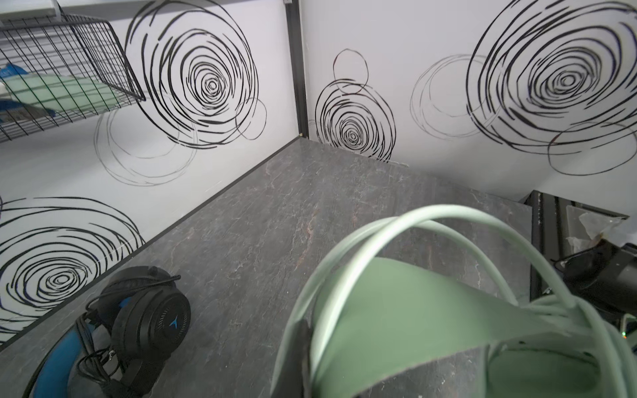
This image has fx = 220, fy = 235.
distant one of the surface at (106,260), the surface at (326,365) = surface at (106,260)
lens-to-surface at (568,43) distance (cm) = 40.6
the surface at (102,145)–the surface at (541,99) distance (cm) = 90.0
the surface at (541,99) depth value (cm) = 46.5
